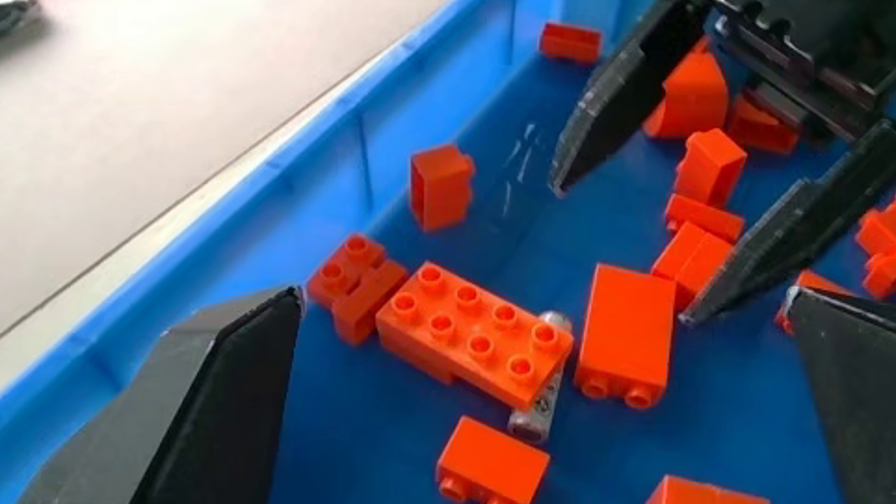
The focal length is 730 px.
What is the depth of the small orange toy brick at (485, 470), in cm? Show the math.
Actual size ≈ 2.8 cm
Edges: (442, 451), (534, 493)
Size in pixels = √((534 − 442)² + (493 − 451)²) = 101 px
Distance from the camera = focal length × actual size ÷ size in pixels = 730 × 2.8 ÷ 101 = 20.2 cm
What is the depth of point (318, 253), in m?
0.248
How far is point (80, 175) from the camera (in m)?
0.280
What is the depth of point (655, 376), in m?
0.226
